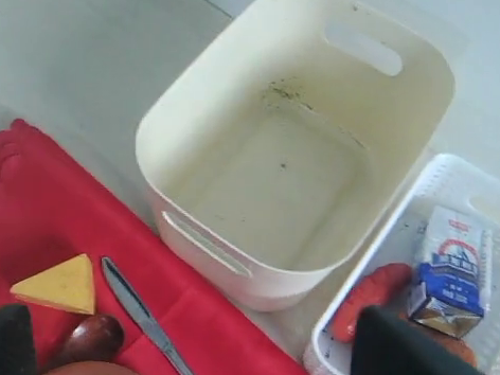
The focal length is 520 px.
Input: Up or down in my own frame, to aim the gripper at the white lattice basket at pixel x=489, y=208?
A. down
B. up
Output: A
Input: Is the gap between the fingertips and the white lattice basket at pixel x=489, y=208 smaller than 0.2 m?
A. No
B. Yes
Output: A
